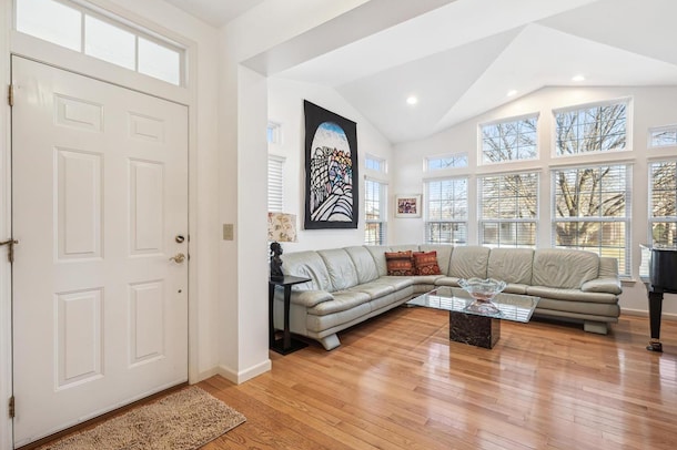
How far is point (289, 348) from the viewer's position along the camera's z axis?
3120 mm

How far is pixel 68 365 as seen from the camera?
1921mm

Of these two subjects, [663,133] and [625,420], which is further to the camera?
[663,133]

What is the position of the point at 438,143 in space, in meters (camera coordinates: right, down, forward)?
(1.87, -1.52, 5.91)

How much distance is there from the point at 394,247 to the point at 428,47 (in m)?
3.09

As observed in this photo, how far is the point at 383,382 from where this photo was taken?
2462 millimetres

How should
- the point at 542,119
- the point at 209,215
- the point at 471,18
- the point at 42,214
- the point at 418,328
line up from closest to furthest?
the point at 42,214 → the point at 209,215 → the point at 471,18 → the point at 418,328 → the point at 542,119

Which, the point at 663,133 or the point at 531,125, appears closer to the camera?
the point at 663,133

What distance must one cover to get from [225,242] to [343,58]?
8.33ft

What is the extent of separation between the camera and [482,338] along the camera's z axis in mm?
3150

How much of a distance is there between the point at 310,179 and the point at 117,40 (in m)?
2.59

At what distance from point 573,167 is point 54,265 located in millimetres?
5965

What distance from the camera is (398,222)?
6.37 m

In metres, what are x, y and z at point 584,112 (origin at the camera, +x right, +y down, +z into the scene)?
(3.66, -1.67, 4.68)

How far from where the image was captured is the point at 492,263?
490 cm

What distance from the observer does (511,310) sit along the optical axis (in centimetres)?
302

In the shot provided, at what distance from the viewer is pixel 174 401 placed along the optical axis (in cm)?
219

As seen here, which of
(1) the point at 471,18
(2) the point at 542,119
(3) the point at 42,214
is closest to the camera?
(3) the point at 42,214

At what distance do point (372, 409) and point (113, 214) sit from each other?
2.12 meters

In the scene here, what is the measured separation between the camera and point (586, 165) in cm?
460

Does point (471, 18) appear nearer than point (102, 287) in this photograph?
No

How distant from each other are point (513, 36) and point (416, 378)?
3.76 m

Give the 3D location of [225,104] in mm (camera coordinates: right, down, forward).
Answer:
(-892, -955, 2555)
